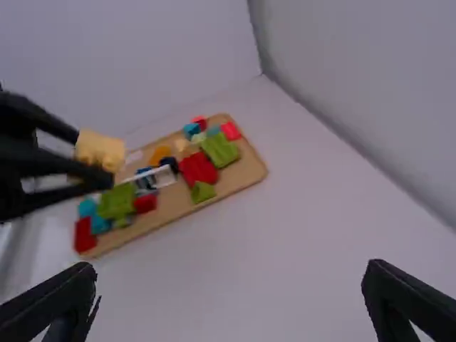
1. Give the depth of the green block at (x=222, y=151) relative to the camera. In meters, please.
0.56 m.
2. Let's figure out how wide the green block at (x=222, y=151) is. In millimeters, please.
55 mm.
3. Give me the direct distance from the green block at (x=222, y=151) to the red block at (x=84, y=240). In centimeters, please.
30 cm.
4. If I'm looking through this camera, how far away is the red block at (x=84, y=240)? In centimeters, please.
50 cm.
